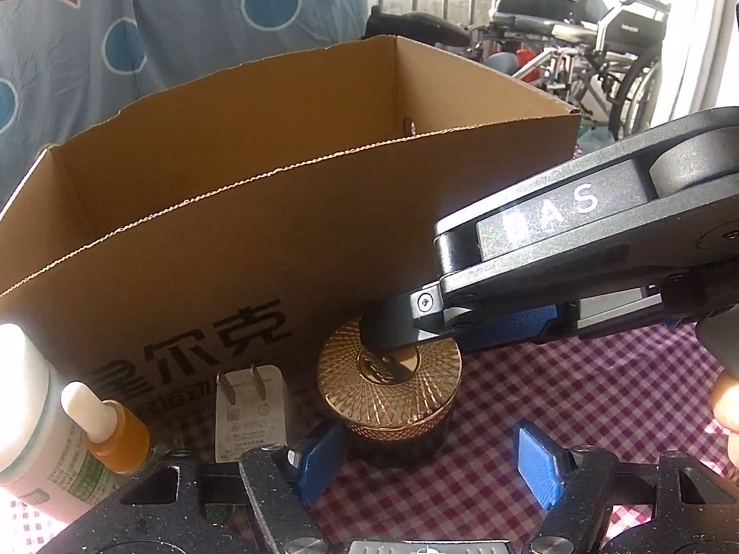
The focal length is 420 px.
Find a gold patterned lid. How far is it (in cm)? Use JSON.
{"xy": [389, 396], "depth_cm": 14.3}
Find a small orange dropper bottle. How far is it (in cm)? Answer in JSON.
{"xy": [118, 438], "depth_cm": 9.3}
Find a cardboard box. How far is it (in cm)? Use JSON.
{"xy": [217, 225], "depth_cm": 11.9}
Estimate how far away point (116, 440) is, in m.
0.093
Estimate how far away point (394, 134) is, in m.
0.335
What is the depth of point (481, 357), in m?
0.204
